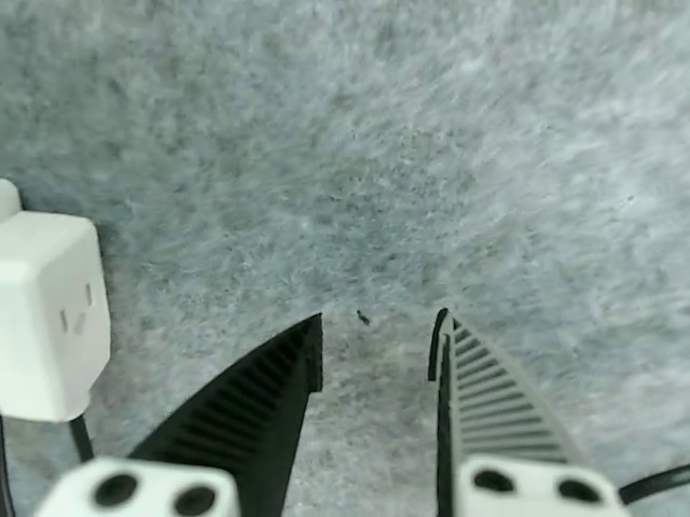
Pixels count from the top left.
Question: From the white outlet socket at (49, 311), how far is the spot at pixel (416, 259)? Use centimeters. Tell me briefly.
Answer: ~8.7 cm

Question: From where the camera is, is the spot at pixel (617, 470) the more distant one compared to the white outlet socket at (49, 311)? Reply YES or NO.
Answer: YES.

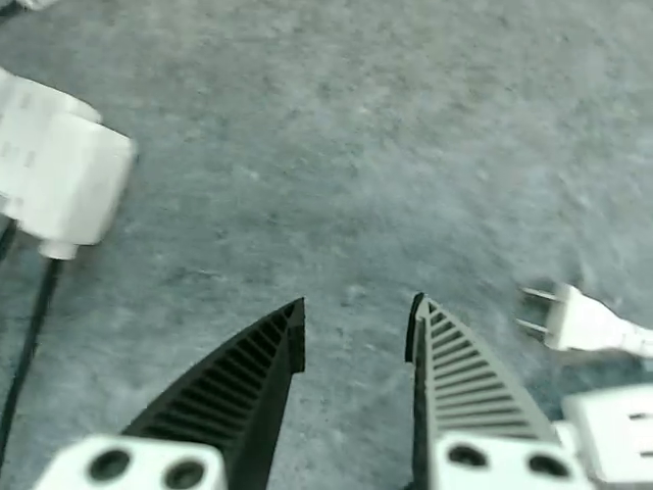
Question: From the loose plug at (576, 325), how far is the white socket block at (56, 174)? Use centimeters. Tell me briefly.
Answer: ~19.7 cm

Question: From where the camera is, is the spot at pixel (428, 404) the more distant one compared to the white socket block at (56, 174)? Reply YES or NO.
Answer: NO.

